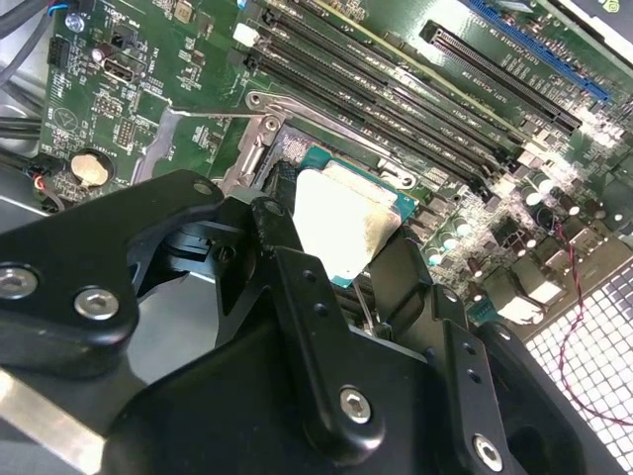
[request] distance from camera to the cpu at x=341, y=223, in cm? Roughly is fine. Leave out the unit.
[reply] 15
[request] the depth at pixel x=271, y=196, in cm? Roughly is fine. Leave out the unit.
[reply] 13
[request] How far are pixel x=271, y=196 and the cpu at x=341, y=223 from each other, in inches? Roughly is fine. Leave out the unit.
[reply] 1
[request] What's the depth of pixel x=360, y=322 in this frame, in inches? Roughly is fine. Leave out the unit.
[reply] 11
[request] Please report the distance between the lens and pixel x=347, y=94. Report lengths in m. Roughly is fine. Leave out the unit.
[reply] 0.19
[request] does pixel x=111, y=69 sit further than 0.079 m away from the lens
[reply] Yes
